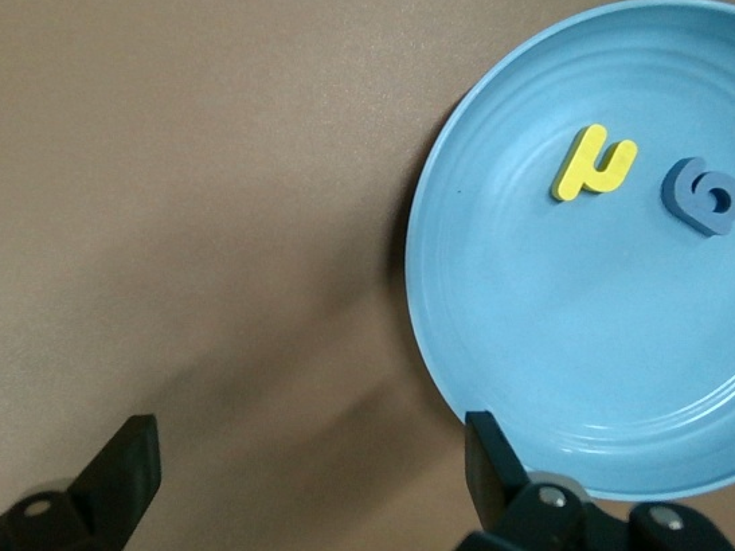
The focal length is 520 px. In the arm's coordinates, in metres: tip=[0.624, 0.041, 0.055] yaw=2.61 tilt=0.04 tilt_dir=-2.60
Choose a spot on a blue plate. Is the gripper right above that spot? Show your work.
Blue plate: pixel (608, 328)
Spot straight below the gripper: (317, 359)
Gap right in the picture ≈ 0.125 m
Gap up in the picture ≈ 0.013 m
Picture right, in the arm's axes = (cos(yaw), sin(yaw)) = (cos(2.61), sin(2.61)) = (-0.862, 0.507)
Picture up, in the arm's axes = (-sin(yaw), cos(yaw)) = (-0.507, -0.862)
Move = gap right × picture right + gap up × picture up = 0.125 × (-0.862, 0.507) + 0.013 × (-0.507, -0.862) = (-0.114, 0.052) m
New position = tip + move = (0.624, 0.041) + (-0.114, 0.052) = (0.510, 0.093) m
Distance to move = √((-0.114)² + 0.052²) = 0.125 m
Lined up (within 0.02 m)? 0.125 ≥ 0.02, so no
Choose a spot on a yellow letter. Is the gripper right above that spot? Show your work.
Yellow letter: pixel (578, 174)
Spot straight below the gripper: (317, 359)
Gap right in the picture ≈ 0.107 m
Gap up in the picture ≈ 0.079 m
Picture right, in the arm's axes = (cos(yaw), sin(yaw)) = (cos(2.61), sin(2.61)) = (-0.862, 0.507)
Picture up, in the arm's axes = (-sin(yaw), cos(yaw)) = (-0.507, -0.862)
Move = gap right × picture right + gap up × picture up = 0.107 × (-0.862, 0.507) + 0.079 × (-0.507, -0.862) = (-0.132, -0.014) m
New position = tip + move = (0.624, 0.041) + (-0.132, -0.014) = (0.492, 0.027) m
Distance to move = √((-0.132)² + (-0.014)²) = 0.133 m
Lined up (within 0.02 m)? 0.133 ≥ 0.02, so no
